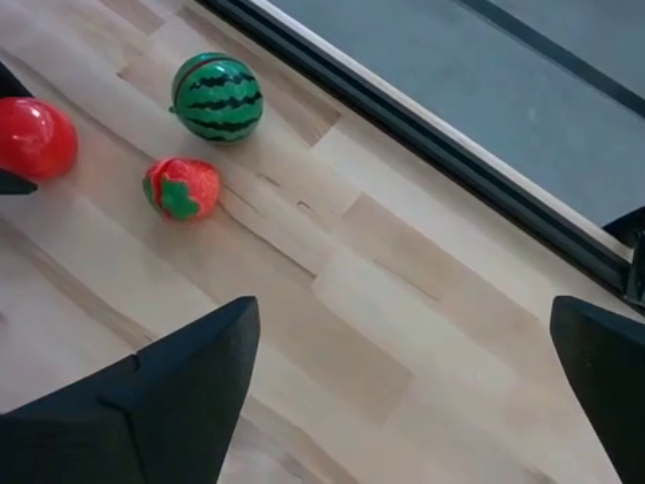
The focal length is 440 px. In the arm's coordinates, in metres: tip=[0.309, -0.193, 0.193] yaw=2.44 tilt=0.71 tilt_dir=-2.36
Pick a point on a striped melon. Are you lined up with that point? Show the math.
Striped melon: pixel (217, 96)
Where the gripper would land, going straight down: (370, 368)
Gap right in the picture ≈ -0.110 m
Gap up in the picture ≈ 0.172 m
Picture right, in the arm's axes = (cos(yaw), sin(yaw)) = (cos(2.44), sin(2.44)) = (-0.764, 0.645)
Picture up, in the arm's axes = (-sin(yaw), cos(yaw)) = (-0.645, -0.764)
Move = gap right * picture right + gap up * picture up = -0.110 * (-0.764, 0.645) + 0.172 * (-0.645, -0.764) = (-0.027, -0.202) m
New position = tip + move = (0.309, -0.193) + (-0.027, -0.202) = (0.282, -0.395) m
Length of the move = sqrt((-0.027)^2 + (-0.202)^2) = 0.204 m
Lined up (within 0.02 m)? 0.204 >= 0.02, so no
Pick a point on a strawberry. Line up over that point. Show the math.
Strawberry: pixel (182, 187)
Where the gripper would land, going straight down: (370, 368)
Gap right in the picture ≈ -0.129 m
Gap up in the picture ≈ 0.109 m
Picture right, in the arm's axes = (cos(yaw), sin(yaw)) = (cos(2.44), sin(2.44)) = (-0.764, 0.645)
Picture up, in the arm's axes = (-sin(yaw), cos(yaw)) = (-0.645, -0.764)
Move = gap right * picture right + gap up * picture up = -0.129 * (-0.764, 0.645) + 0.109 * (-0.645, -0.764) = (0.028, -0.166) m
New position = tip + move = (0.309, -0.193) + (0.028, -0.166) = (0.337, -0.359) m
Length of the move = sqrt(0.028^2 + (-0.166)^2) = 0.168 m
Already lined up (within 0.02 m)? 0.168 >= 0.02, so no
